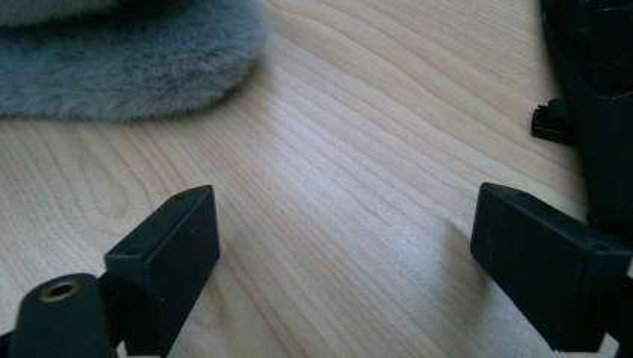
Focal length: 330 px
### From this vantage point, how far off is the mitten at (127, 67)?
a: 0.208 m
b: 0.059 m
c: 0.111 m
c

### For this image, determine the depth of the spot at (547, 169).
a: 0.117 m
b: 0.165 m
a

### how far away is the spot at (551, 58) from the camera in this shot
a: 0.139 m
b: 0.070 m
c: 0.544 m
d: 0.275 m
a

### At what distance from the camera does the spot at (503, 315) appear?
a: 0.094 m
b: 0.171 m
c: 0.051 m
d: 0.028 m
a

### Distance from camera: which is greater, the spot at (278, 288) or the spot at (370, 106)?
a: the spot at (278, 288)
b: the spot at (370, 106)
b

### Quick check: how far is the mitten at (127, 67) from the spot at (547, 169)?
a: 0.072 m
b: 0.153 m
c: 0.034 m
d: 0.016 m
b

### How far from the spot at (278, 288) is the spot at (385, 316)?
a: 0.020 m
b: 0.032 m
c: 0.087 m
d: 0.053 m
b

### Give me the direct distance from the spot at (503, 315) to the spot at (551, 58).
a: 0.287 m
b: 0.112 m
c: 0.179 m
b

